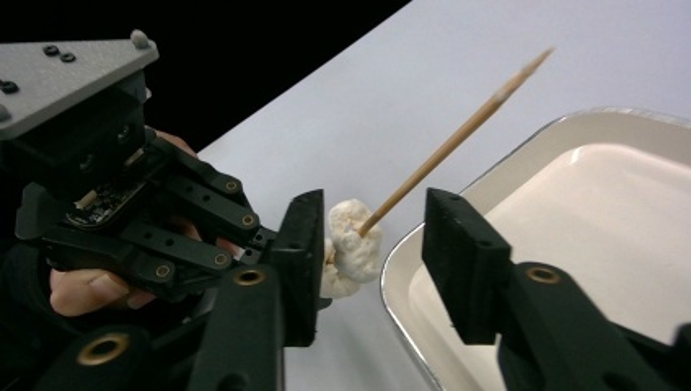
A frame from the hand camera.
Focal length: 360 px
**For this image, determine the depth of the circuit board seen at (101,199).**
14.9 centimeters

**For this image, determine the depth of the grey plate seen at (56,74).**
12.0 centimeters

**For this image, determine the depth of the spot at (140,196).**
15.7 centimeters

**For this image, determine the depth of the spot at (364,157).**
28.2 centimeters

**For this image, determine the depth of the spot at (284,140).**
36.9 centimeters

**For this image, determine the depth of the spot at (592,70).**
22.5 centimeters

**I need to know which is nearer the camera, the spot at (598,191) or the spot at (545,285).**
The spot at (545,285)

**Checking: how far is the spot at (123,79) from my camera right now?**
13.3 centimeters

